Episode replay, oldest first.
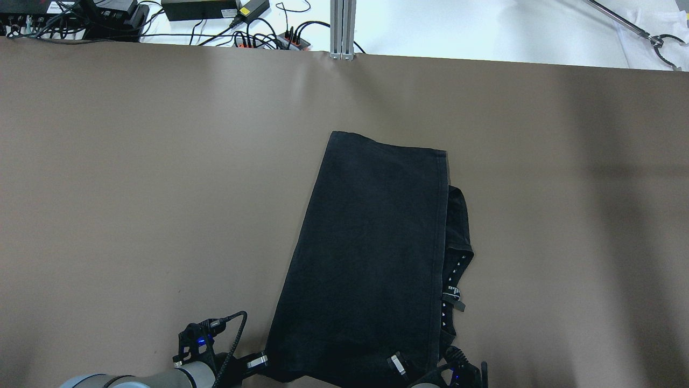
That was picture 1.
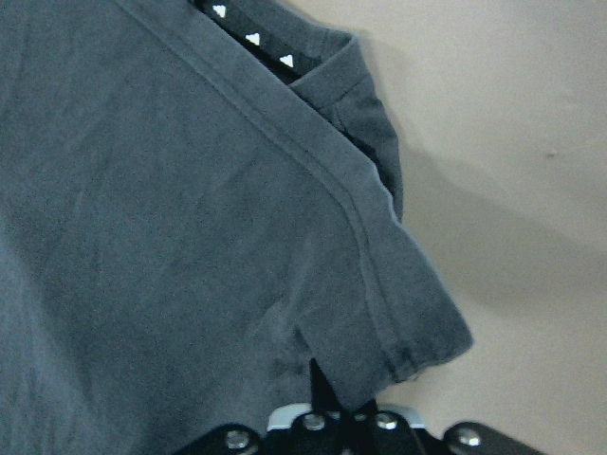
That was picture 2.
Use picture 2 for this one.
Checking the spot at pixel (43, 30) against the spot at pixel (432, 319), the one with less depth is the spot at pixel (432, 319).
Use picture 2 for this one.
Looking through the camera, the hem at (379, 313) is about 6.0 in away.
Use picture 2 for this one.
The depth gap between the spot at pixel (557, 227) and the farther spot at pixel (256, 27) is 1.2 in.
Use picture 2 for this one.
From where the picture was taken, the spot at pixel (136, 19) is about 9.4 in away.
